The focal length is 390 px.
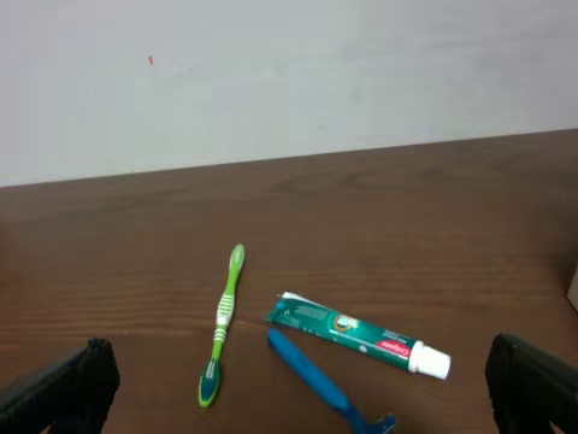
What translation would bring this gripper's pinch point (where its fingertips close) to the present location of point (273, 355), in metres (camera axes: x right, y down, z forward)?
(-0.011, 0.071, 0.202)

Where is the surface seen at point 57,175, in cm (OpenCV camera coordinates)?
(-37.5, -6.7, 63.0)

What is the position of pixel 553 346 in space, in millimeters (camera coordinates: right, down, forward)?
(188, 92, 274)

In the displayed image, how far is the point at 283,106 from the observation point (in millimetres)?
569

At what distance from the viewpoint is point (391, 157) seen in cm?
57.3

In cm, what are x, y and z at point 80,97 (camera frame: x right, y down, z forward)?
(-30.0, -17.2, 56.0)

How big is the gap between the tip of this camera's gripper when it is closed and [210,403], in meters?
0.205

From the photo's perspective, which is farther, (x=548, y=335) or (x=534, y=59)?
(x=534, y=59)

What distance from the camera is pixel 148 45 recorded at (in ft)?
1.710

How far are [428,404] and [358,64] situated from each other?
0.438m

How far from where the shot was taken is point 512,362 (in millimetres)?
84

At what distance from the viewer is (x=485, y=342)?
28.3 centimetres

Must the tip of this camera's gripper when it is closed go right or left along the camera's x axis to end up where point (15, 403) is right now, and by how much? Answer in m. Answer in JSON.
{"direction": "left", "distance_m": 0.044}

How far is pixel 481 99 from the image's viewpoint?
0.562 m

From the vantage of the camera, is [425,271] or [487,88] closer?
[425,271]

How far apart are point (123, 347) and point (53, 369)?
275mm

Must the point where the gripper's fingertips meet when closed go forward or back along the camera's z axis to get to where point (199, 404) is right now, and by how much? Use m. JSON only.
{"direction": "forward", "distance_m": 0.174}

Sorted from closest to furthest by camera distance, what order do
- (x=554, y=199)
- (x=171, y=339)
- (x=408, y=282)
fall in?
(x=171, y=339) → (x=408, y=282) → (x=554, y=199)

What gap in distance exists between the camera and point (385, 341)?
10.84 inches

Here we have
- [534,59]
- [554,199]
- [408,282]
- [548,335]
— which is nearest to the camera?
[548,335]

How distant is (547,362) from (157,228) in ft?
1.493

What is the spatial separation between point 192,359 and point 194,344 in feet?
0.052

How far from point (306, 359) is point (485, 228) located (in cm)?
24.7

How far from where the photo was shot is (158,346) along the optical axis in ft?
1.044

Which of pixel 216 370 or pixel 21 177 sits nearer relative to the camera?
pixel 216 370

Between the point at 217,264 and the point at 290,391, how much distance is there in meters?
0.169

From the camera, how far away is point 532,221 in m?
0.402
